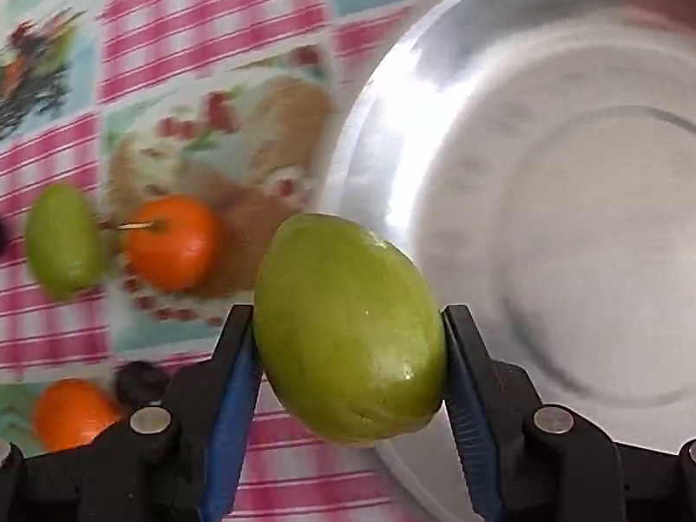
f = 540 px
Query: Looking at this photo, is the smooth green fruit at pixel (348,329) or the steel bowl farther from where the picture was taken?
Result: The steel bowl is further away.
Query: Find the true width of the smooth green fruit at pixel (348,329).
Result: Looks like 3.8 centimetres.
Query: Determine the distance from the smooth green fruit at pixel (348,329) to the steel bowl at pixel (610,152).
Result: About 13.9 centimetres.
